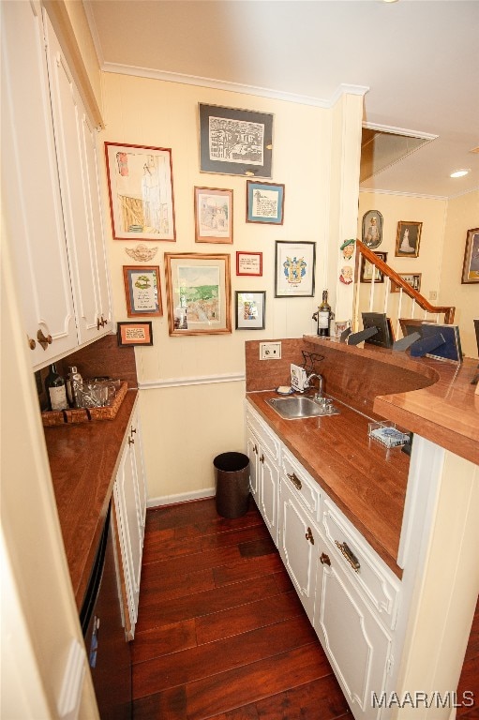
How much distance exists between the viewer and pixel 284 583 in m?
1.62

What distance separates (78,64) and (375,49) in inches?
57.7

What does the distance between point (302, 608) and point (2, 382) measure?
183 cm

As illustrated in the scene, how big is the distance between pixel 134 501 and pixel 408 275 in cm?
448

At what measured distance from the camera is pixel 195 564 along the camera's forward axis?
5.71ft

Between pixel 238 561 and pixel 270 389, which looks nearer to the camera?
pixel 238 561

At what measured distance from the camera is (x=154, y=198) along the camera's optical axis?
1.83 metres

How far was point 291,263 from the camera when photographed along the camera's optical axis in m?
2.13

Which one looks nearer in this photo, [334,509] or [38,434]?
[38,434]

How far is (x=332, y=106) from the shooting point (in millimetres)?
1957

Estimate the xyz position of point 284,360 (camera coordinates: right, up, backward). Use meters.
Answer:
(0.36, 0.00, -2.28)

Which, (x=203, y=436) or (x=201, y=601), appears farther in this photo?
(x=203, y=436)

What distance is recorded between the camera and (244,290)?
2086 millimetres

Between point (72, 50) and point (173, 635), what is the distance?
100 inches

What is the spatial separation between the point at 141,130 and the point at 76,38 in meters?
0.69

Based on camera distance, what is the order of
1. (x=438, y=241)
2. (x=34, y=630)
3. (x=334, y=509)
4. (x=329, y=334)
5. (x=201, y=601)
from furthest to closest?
(x=438, y=241), (x=329, y=334), (x=201, y=601), (x=334, y=509), (x=34, y=630)

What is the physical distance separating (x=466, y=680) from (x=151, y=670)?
4.37ft

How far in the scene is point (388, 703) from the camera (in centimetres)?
84

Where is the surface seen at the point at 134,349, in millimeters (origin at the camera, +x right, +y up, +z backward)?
(-723, 74, -1989)

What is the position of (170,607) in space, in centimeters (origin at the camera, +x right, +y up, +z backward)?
(-36, -128, -150)

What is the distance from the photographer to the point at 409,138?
2.43m

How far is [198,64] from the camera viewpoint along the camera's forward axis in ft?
5.36

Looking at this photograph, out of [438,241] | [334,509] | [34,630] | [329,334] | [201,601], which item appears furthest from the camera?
[438,241]
